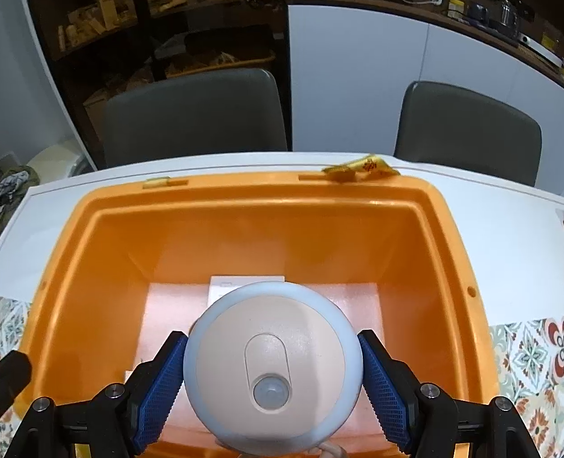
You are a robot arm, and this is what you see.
the open orange crate seen at [97, 224] camera range: 19.8 cm
est. distance the spot at pixel [357, 57] to the round pale night light seen at [272, 370]: 80.7 cm
the round pale night light seen at [272, 370] depth value: 8.6 cm
farther from lens, the spot at pixel [344, 230] or the spot at pixel [357, 57]: the spot at pixel [357, 57]
3D distance between the open orange crate seen at [97, 224] and the spot at pixel [158, 424]: 18.8 cm
the spot at pixel [463, 423] observed depth: 5.6 cm
camera-to-spot at pixel [462, 350] distance: 12.1 cm
distance from the spot at pixel [344, 230] to the spot at pixel [462, 350]: 12.7 cm
